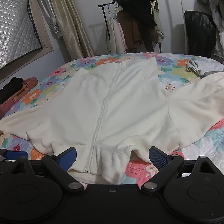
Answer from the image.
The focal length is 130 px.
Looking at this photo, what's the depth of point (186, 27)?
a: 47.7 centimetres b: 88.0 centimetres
b

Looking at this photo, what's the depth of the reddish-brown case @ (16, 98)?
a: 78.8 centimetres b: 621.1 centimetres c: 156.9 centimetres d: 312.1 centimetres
a

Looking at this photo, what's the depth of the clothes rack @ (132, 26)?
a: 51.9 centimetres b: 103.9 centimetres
b

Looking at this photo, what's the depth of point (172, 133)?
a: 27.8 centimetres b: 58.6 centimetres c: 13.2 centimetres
a

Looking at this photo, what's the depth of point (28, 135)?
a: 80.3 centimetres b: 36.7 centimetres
b

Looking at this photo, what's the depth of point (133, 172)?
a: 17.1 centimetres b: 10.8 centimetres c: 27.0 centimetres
c

